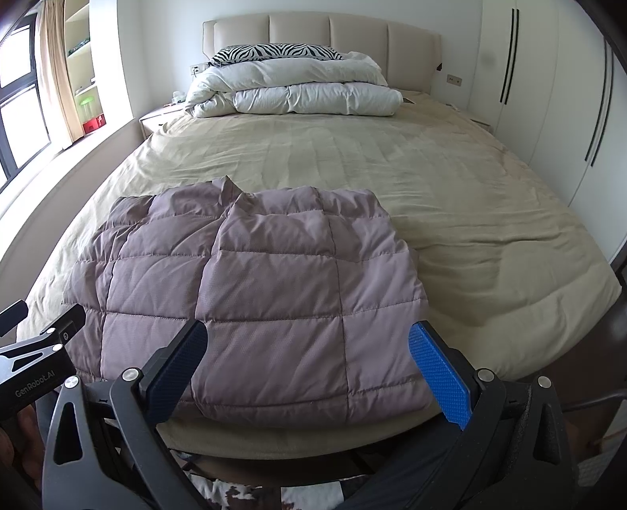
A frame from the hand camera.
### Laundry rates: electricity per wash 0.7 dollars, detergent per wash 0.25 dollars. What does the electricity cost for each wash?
The electricity costs 0.7 dollars per wash.

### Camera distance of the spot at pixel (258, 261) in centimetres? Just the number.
24.0

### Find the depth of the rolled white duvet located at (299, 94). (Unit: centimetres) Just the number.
85.0

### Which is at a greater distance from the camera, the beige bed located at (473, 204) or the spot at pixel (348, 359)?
beige bed located at (473, 204)

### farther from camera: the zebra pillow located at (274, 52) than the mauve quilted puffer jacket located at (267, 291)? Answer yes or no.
yes

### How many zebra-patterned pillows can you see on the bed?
I can see one zebra-patterned pillow.

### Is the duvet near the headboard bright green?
No, it's white.

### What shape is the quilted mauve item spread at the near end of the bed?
It is roughly rectangular.

